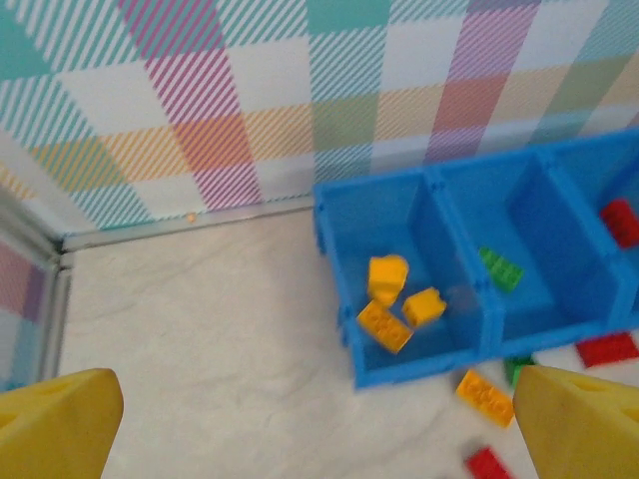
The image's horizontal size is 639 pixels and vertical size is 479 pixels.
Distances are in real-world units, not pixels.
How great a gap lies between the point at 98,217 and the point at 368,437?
491 millimetres

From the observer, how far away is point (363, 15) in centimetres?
40.5

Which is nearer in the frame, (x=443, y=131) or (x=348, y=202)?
(x=348, y=202)

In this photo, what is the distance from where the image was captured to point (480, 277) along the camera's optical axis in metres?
0.418

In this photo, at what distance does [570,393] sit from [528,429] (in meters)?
0.019

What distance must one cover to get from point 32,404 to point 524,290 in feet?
1.854

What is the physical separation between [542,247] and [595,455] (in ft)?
1.708

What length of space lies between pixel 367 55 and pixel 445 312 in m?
0.326

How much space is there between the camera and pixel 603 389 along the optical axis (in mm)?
76

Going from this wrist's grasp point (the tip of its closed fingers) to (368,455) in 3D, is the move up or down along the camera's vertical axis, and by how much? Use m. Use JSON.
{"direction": "down", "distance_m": 0.205}

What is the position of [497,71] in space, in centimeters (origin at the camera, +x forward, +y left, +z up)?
(50.1, -23.7, 21.9)

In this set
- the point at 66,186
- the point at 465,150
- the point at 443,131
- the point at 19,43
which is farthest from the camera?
the point at 465,150

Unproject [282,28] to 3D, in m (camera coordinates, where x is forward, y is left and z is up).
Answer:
(0.401, 0.033, 0.219)

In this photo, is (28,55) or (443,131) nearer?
(28,55)

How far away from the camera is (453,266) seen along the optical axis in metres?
0.451

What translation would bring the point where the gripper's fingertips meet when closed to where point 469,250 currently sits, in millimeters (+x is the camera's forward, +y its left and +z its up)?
(343, -173, 24)

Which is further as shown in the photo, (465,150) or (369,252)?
(465,150)

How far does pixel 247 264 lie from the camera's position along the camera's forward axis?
1.841ft

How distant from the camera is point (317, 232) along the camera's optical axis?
505 mm

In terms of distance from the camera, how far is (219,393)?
474mm

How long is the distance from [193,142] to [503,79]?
41.5cm

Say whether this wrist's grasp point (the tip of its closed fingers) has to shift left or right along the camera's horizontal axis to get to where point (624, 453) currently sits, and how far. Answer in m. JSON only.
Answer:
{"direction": "right", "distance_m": 0.049}

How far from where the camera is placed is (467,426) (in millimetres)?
447

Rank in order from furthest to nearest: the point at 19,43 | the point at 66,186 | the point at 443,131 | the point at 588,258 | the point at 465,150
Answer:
the point at 465,150 → the point at 443,131 → the point at 66,186 → the point at 588,258 → the point at 19,43

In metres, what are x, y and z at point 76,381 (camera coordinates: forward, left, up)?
(0.081, 0.049, -0.029)

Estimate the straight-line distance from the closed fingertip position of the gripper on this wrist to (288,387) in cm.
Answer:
41.0

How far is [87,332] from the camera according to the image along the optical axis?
517 mm
